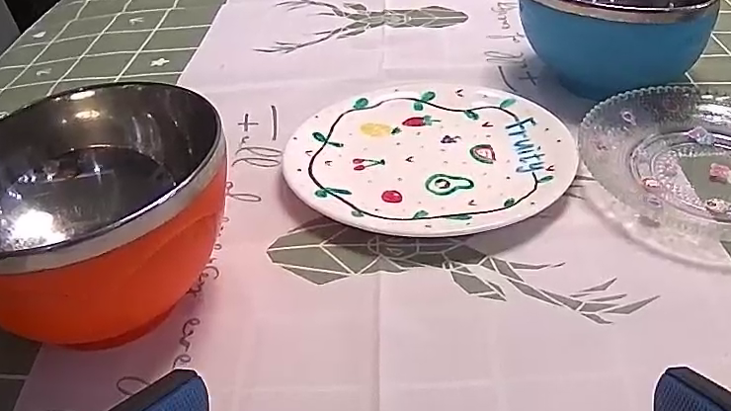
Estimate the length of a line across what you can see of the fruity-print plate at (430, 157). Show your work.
Actual size ≈ 14.6 cm
Edge pixels: (284, 177), (577, 147)
Size in pixels = √((577 − 284)² + (177 − 147)²) = 295 px
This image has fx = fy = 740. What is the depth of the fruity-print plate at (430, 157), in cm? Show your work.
Depth = focal length × actual size / size in pixels = 740 × 14.6 / 295 = 36.6 cm
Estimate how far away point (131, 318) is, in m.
0.247
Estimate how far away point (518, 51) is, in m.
0.495
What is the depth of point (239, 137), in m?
0.405
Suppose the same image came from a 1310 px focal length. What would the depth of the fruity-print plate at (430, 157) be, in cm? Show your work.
Depth = focal length × actual size / size in pixels = 1310 × 14.6 / 295 = 64.8 cm
